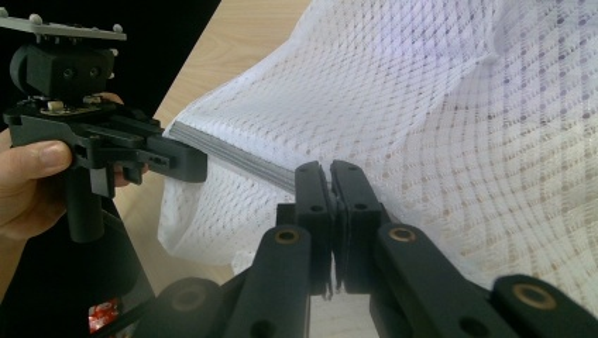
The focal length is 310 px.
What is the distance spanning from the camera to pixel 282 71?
208 millimetres

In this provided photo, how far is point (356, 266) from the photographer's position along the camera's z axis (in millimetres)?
79

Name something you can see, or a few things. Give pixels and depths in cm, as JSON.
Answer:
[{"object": "zipper", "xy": [233, 155], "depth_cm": 14.8}, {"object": "bag", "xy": [430, 106], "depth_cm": 15.2}]

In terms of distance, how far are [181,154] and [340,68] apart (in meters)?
0.12

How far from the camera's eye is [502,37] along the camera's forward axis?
0.13m

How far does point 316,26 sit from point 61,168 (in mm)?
180

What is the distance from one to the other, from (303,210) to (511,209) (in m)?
0.09

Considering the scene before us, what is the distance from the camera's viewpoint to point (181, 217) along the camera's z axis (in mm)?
182

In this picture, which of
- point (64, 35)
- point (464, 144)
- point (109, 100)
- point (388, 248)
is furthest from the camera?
point (109, 100)

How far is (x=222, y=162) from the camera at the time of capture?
0.553ft

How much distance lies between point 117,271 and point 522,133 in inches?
51.23

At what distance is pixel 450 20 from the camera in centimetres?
15.7

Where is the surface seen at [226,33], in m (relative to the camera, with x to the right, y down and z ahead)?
(-0.091, -0.175, 0.389)

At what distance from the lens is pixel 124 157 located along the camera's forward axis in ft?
0.56

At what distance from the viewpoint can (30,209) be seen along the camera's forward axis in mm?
209

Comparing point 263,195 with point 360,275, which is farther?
point 263,195

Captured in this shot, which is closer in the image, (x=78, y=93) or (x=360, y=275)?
(x=360, y=275)

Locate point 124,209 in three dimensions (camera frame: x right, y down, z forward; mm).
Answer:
(-219, 50, 385)
